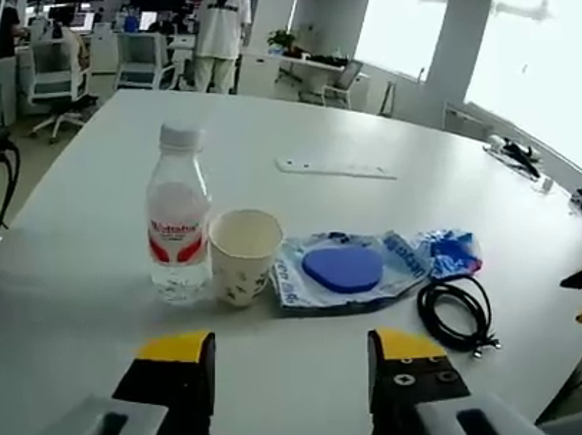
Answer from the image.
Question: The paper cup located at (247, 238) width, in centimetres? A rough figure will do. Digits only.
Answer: 6

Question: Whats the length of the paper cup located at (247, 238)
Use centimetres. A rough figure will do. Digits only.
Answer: 9

